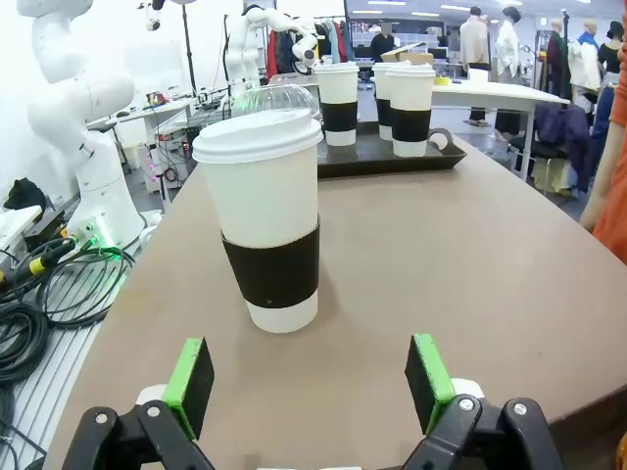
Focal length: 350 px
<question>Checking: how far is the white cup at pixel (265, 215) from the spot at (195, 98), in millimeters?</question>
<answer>2508 millimeters</answer>
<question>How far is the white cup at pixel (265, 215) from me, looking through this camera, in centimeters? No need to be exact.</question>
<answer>22 centimeters</answer>
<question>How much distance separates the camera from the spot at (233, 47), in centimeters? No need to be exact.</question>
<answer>205 centimeters</answer>
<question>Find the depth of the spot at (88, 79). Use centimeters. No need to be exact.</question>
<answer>56 centimeters</answer>
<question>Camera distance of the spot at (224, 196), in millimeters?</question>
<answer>222 millimeters</answer>
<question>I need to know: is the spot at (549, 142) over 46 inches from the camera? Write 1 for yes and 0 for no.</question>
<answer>1</answer>
